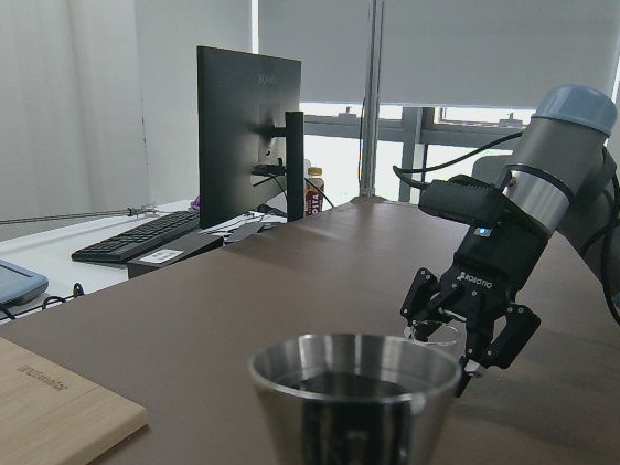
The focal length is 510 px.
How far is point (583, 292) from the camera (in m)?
0.79
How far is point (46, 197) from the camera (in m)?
2.63
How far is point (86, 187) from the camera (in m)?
2.54
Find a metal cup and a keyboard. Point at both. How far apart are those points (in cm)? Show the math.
Metal cup: pixel (354, 405), depth ≈ 10.6 cm
Keyboard: pixel (119, 249), depth ≈ 116.5 cm
Offset across the image ≈ 43.7 cm
Depth offset = 116.5 - 10.6 = 105.9 cm
Total distance = sqrt(offset across the image^2 + depth offset^2) = sqrt(43.7^2 + 105.9^2) = 114.6 cm
